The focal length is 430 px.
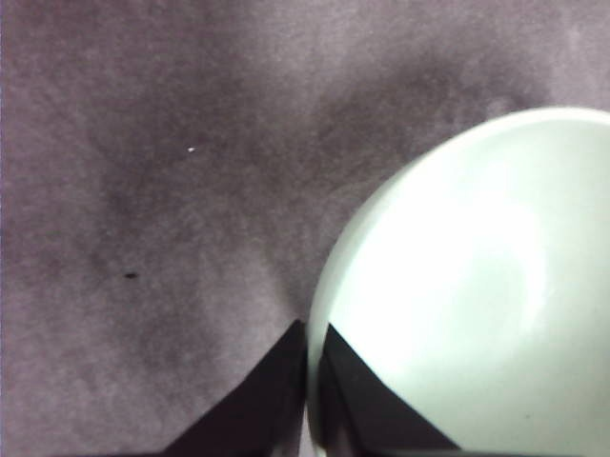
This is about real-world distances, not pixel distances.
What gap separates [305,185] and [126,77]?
70 mm

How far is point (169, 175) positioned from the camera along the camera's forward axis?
14.8 centimetres

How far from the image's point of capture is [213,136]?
151 mm

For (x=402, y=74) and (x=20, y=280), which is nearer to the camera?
(x=20, y=280)

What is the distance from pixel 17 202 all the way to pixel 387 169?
12.7cm

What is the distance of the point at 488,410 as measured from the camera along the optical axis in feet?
0.544

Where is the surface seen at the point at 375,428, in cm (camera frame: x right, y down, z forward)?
(1.0, 3.3, 7.1)

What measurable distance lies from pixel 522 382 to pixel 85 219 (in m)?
0.171

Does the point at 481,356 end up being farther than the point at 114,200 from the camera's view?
Yes

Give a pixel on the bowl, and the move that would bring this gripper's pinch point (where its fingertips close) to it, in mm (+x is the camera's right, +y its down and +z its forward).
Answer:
(477, 285), offset (65, -7, 49)

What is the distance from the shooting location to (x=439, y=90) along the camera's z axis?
0.169 m

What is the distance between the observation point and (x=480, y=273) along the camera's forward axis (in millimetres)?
171

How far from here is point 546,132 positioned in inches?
5.10

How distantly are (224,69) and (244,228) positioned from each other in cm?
5.6

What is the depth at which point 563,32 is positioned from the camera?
0.180 m

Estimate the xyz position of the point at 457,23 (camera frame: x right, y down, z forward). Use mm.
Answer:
(56, -80, 168)

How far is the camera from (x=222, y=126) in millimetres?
151

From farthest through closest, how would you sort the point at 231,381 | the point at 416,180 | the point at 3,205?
the point at 231,381, the point at 3,205, the point at 416,180
